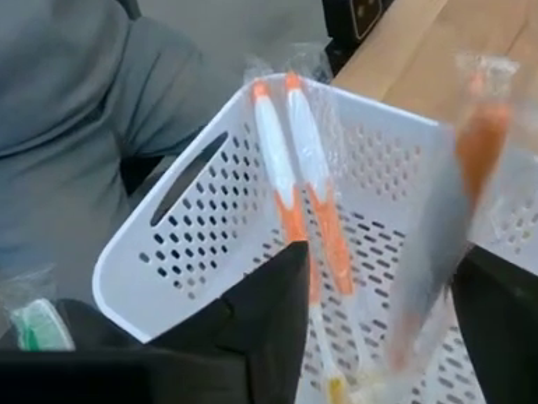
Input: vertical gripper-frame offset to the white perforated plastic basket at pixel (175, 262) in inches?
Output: down 2.7
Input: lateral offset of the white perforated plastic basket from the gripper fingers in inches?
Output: left 3.8
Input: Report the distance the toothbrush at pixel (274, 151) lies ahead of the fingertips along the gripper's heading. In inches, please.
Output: 5.0
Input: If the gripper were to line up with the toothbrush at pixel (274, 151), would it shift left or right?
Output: left
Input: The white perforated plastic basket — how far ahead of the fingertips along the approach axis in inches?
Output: 4.5
